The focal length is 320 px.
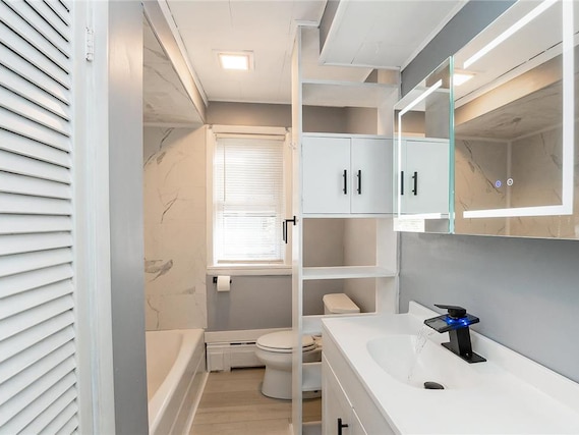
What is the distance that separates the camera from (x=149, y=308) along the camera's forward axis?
9.96 feet

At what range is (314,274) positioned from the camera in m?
1.92

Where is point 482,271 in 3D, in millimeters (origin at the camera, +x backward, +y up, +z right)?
(-1186, -207, 742)

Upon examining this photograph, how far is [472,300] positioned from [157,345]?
2.63 meters

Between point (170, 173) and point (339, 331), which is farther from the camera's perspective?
point (170, 173)

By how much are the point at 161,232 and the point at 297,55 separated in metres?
2.07

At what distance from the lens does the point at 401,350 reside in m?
1.39

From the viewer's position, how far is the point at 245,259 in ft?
10.7

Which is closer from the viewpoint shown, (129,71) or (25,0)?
(25,0)

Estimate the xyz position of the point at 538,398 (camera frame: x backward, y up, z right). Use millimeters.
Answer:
(-887, -523, 720)

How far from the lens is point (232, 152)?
3.23 metres

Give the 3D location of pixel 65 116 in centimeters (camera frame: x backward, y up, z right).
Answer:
(-87, 27, -60)

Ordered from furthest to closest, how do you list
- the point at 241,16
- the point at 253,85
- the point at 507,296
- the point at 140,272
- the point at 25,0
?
the point at 253,85, the point at 241,16, the point at 140,272, the point at 507,296, the point at 25,0

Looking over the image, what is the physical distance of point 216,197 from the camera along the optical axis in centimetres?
322

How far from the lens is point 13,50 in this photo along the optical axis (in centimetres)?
69

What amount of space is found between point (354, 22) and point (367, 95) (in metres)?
0.66

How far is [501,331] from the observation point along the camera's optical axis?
1091 millimetres

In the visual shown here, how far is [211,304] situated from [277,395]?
1.06 metres

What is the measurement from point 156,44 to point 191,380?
7.63 ft

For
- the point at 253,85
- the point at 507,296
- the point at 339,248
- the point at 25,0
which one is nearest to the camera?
the point at 25,0

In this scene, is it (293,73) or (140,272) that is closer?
(140,272)

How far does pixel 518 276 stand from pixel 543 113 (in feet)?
1.74

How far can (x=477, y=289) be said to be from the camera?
1.21 m
